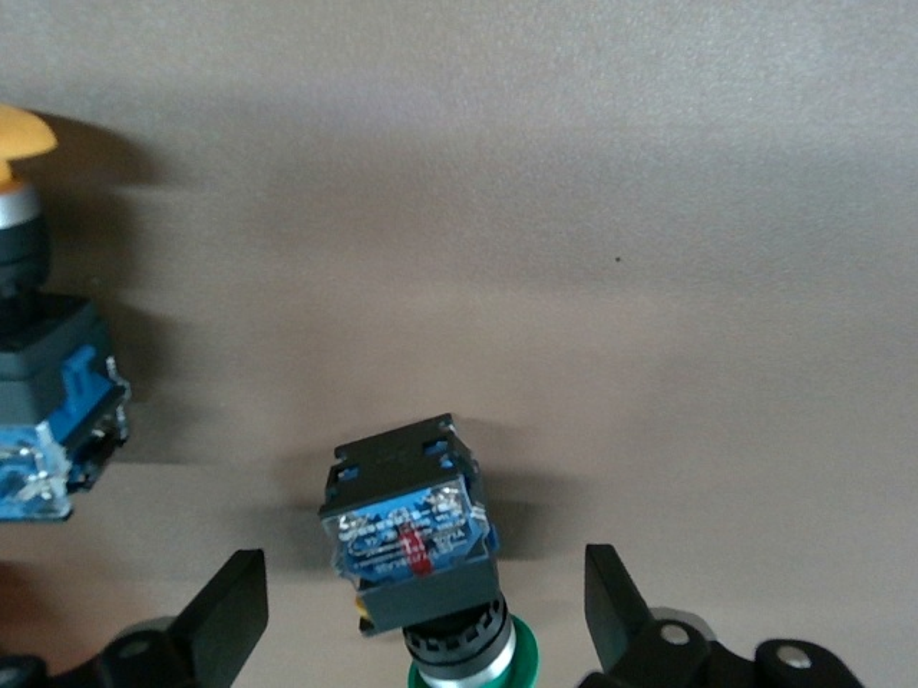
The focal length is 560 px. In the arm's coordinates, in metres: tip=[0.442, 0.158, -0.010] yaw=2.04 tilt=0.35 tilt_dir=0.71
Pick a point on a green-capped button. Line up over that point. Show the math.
Green-capped button: pixel (418, 538)
Where the gripper would land: (428, 560)
Gap right in the picture ≈ -0.002 m
Gap up in the picture ≈ 0.034 m
Picture right, in the arm's axes = (cos(yaw), sin(yaw)) = (cos(2.04), sin(2.04)) = (-0.452, 0.892)
Picture up, in the arm's axes = (-sin(yaw), cos(yaw)) = (-0.892, -0.452)
Move = gap right · picture right + gap up · picture up = -0.002 · (-0.452, 0.892) + 0.034 · (-0.892, -0.452) = (-0.029, -0.017) m
New position = tip + move = (0.442, 0.158) + (-0.029, -0.017) = (0.413, 0.141) m
Length of the move = √((-0.029)² + (-0.017)²) = 0.034 m
Lined up already (within 0.02 m)? 0.034 ≥ 0.02, so no
